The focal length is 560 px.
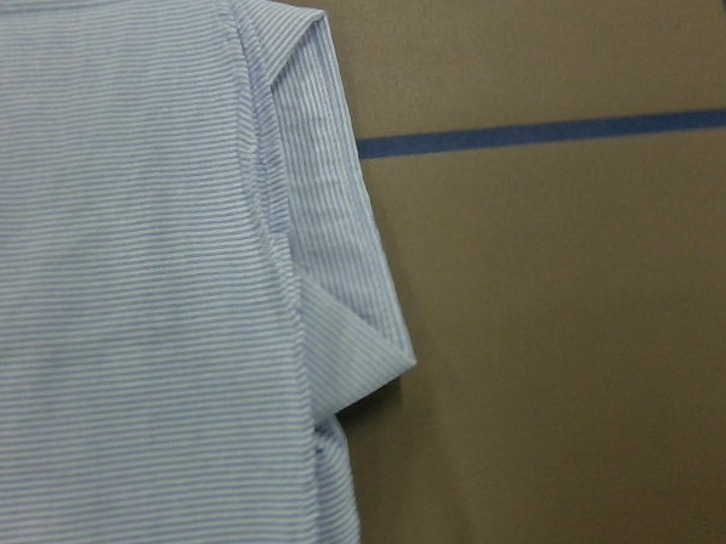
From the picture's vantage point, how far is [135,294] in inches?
8.24

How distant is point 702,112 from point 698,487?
171 millimetres

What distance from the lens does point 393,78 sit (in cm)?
25.5

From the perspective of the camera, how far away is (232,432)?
201 mm

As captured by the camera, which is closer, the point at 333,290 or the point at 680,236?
the point at 333,290

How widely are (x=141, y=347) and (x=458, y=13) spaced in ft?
0.677

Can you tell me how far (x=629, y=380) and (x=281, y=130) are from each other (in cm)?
18.1

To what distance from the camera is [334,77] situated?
0.249 meters

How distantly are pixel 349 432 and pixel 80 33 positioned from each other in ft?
0.671

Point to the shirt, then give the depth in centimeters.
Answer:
(124, 278), 21.0 centimeters

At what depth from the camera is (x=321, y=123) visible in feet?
0.794

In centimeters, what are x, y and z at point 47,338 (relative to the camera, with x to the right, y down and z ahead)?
(-11.4, 2.4, 20.2)

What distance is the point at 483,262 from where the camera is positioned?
0.788ft

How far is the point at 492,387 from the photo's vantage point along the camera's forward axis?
0.229 meters

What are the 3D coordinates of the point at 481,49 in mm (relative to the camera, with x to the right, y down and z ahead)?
(56, -105, 264)

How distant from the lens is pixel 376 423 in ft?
0.728

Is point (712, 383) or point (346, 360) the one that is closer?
point (346, 360)

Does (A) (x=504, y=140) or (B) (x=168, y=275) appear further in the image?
(A) (x=504, y=140)
